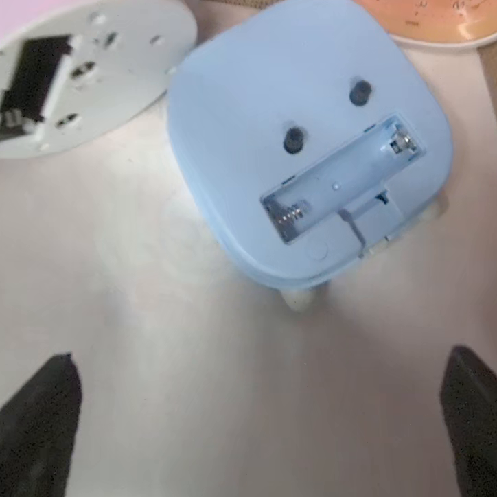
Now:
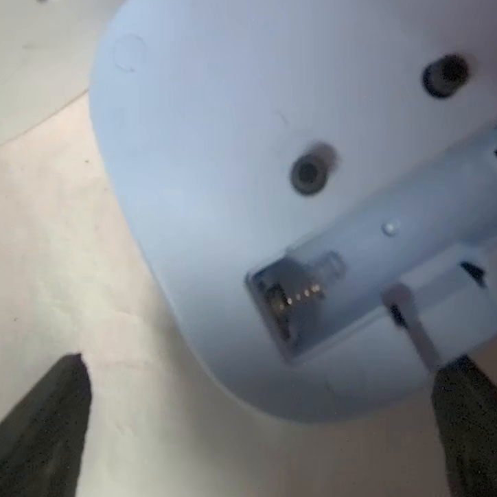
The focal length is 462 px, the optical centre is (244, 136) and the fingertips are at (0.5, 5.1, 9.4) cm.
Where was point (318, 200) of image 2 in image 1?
[298, 156]
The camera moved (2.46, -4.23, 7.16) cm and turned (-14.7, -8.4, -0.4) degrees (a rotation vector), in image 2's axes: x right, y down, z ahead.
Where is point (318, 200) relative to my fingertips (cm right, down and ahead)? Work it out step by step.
Same point in image 1: (298, 156)
Lens distortion: small
Without the rotation = (298, 156) rotated by (14.7, 8.4, 0.4) degrees = (371, 35)
Disparity in y = 35 - 200 = -165 px
Pixels from centre = 35 - 136 = -101 px
Depth = (focal length * move down - pixels from centre * move ahead) / disparity = (462 * (-4.23) - (-101) * 7.16) / (-165) = (-1954.26 - (-723.16)) / (-165) = -1231.1 / (-165) = 7.5 cm
Right of the camera = (x - centre x) * depth / focal length = (318 - 244) * 7.5 / 462 = 1.2 cm
Down from the camera = (y - centre y) * depth / focal length = (200 - 136) * 7.5 / 462 = 1.0 cm
From the fingertips = (right, down, depth) - fingertips = (1.2, 1.0, 7.5) - (0.5, 5.1, 9.4) = (0.7, -4.1, -1.9) cm
If I closed now, would that point be between the fingertips? no
